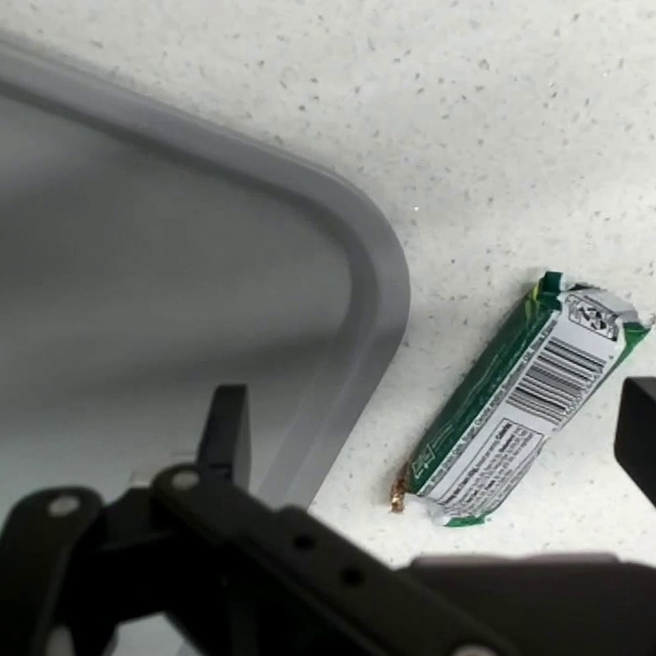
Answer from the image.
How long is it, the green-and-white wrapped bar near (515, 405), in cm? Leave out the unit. 11.3
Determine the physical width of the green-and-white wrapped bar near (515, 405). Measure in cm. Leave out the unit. 4.1
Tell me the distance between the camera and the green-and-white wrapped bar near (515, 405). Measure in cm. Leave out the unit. 26.4
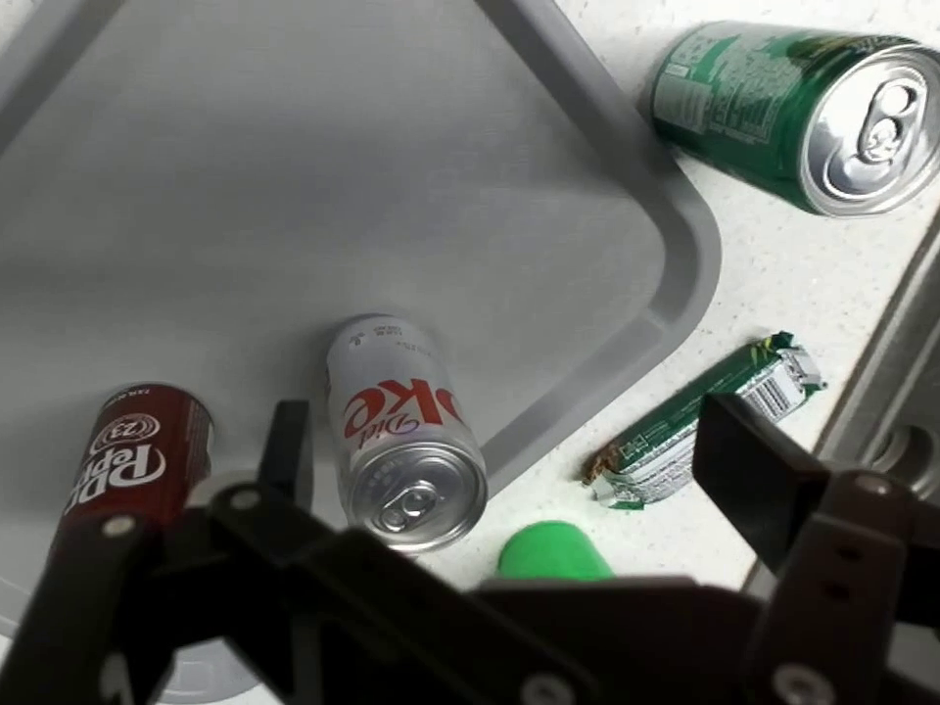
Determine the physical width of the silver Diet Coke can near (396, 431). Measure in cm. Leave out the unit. 5.3
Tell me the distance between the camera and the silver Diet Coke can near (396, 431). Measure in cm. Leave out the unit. 26.2
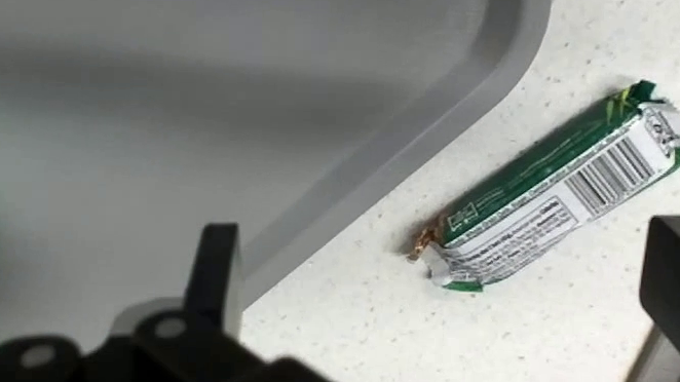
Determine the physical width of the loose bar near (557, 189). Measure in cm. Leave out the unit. 4.1
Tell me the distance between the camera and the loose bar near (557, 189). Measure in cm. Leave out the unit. 32.4
